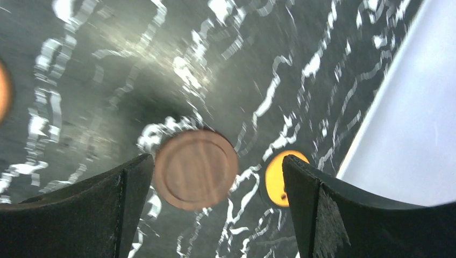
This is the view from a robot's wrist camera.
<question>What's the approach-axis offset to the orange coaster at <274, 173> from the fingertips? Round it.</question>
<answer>Approximately 6 centimetres</answer>
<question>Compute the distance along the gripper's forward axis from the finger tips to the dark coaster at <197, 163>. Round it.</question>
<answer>Approximately 5 centimetres</answer>
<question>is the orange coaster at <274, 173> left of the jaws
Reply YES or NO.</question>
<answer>NO</answer>
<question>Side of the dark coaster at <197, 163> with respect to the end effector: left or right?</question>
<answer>Left</answer>
